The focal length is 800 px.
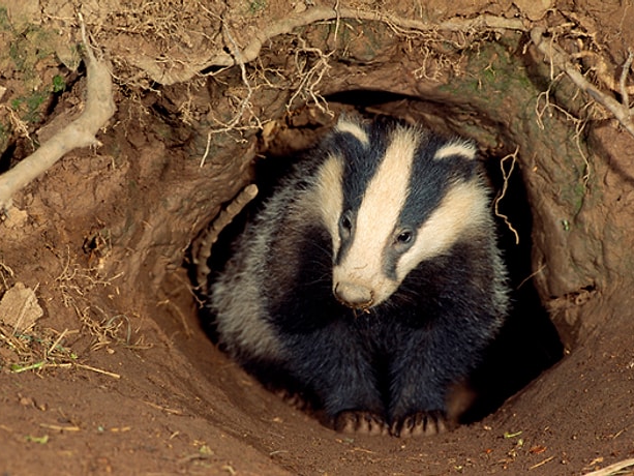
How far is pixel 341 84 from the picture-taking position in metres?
4.57

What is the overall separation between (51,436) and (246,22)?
7.11 ft

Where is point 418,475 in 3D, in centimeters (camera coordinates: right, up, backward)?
(43, -101, -340)

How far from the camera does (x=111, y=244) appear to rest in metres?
4.35

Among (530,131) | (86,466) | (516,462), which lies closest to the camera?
(86,466)

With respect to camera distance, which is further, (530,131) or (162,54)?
(530,131)

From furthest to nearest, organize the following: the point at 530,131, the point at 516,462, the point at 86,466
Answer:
the point at 530,131 > the point at 516,462 > the point at 86,466

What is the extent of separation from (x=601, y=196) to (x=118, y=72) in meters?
2.58

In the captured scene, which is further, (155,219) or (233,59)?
(155,219)

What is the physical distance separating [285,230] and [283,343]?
72 cm

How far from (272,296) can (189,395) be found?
0.98 metres

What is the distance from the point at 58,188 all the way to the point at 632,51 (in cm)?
290

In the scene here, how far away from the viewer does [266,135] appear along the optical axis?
5.30 meters

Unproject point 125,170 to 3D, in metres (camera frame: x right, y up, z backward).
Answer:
(-1.03, 0.36, -4.31)

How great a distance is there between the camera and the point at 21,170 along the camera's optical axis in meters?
3.13

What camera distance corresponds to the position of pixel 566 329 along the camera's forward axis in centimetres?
476

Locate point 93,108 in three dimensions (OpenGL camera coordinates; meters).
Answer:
(-0.95, 0.55, -3.43)

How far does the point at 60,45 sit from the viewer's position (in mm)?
3644

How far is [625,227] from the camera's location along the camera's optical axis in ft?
13.9

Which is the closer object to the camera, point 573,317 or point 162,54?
point 162,54

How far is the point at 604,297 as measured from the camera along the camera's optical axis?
14.6 feet

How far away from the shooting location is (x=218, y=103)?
4.18 metres

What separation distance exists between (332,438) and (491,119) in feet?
6.73
